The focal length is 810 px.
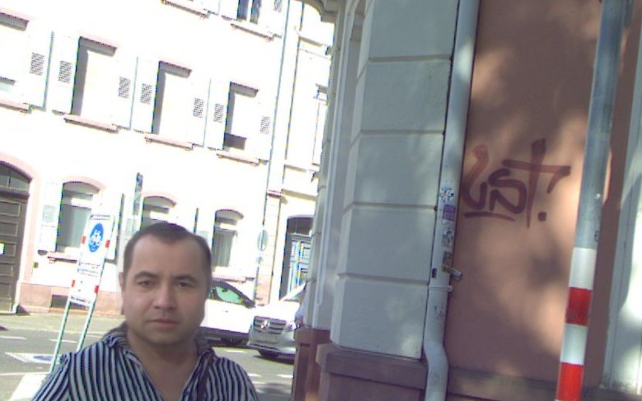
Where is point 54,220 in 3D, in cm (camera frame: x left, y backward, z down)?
(691, -2104, 51)

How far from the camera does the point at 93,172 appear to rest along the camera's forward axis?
21.8m

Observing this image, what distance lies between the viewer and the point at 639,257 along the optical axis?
402 centimetres

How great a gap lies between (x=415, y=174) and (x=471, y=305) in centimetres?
76

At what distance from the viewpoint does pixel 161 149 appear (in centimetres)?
2302

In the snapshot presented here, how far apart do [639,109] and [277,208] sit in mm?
21443

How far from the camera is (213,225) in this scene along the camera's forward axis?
24017 mm

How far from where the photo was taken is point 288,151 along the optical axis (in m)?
25.9

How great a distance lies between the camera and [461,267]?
4422 millimetres

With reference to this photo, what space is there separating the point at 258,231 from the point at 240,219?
2.23 ft

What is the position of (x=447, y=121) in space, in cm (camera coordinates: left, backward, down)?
(-68, -448, -40)

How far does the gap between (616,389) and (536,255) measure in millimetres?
755

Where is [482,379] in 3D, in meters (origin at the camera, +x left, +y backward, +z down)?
(-0.85, -4.21, 0.91)

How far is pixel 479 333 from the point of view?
4.30m

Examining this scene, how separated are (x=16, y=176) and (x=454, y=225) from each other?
60.6ft

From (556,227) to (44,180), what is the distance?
18627 millimetres

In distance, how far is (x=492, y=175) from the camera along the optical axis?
4.39m

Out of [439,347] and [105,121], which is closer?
[439,347]

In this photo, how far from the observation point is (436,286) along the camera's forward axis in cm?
434

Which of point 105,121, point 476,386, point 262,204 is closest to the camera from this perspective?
point 476,386

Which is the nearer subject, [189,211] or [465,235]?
[465,235]

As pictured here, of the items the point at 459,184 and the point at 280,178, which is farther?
the point at 280,178

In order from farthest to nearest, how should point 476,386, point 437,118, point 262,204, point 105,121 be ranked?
point 262,204 > point 105,121 > point 437,118 > point 476,386
